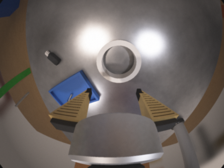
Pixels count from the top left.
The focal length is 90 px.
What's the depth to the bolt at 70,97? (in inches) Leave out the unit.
10.1
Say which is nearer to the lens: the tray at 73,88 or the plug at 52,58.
plug
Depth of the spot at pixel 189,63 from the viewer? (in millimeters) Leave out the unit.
185
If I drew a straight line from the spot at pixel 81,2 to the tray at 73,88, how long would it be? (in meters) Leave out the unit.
0.242
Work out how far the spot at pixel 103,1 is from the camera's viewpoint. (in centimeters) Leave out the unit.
12.7
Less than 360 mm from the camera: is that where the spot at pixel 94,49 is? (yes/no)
yes
